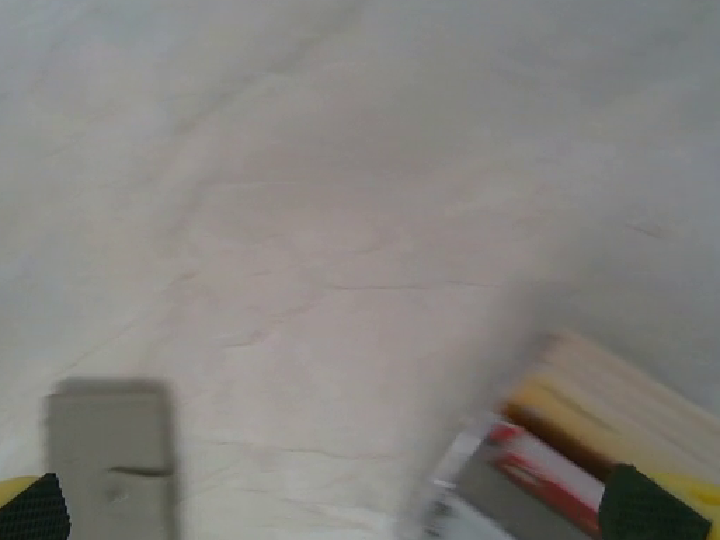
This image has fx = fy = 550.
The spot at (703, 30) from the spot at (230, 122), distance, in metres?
0.22 m.
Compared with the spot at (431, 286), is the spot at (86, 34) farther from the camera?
Yes.
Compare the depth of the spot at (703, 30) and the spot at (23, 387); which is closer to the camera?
The spot at (703, 30).
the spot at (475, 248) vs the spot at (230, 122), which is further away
The spot at (230, 122).
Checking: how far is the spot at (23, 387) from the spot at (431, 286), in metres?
0.25 m.
